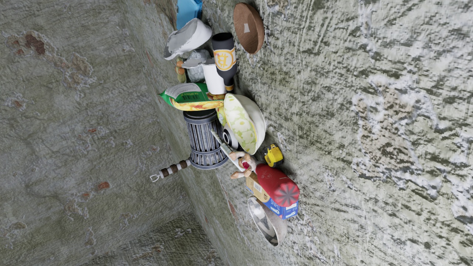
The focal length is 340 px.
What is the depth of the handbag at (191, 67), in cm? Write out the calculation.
Edges: (177, 58), (210, 58)
Physical span parallel to the image plane: about 11.4 cm
Span in pixels = 210 - 177 = 33 px
Distance from the camera = focal length * physical span / span in pixels = 340 * 11.4 / 33 = 117.5 cm
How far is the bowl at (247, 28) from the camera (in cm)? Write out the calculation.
Edges: (244, 2), (254, 54)
Physical span parallel to the image plane: about 11.9 cm
Span in pixels = sqrt((254 - 244)^2 + (54 - 2)^2) = 53 px
Distance from the camera = focal length * physical span / span in pixels = 340 * 11.9 / 53 = 76.3 cm
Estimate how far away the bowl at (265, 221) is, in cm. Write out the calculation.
Edges: (247, 202), (286, 232)
Physical span parallel to the image plane: about 15.9 cm
Span in pixels = sqrt((286 - 247)^2 + (232 - 202)^2) = 49 px
Distance from the camera = focal length * physical span / span in pixels = 340 * 15.9 / 49 = 110.3 cm
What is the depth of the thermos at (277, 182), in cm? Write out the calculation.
Edges: (257, 164), (295, 203)
Physical span parallel to the image plane: about 15.7 cm
Span in pixels = sqrt((295 - 257)^2 + (203 - 164)^2) = 54 px
Distance from the camera = focal length * physical span / span in pixels = 340 * 15.7 / 54 = 98.9 cm
